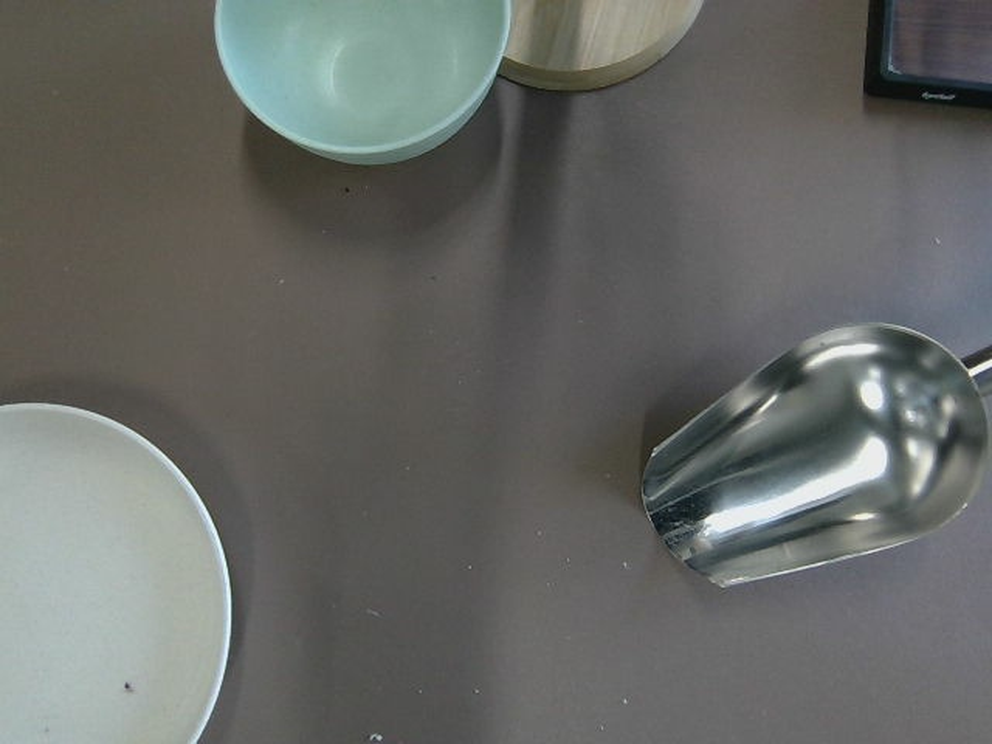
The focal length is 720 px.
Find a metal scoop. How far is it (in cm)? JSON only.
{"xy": [845, 450], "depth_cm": 32.5}
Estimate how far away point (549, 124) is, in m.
0.376
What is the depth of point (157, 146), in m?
0.380
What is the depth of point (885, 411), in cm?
32.2
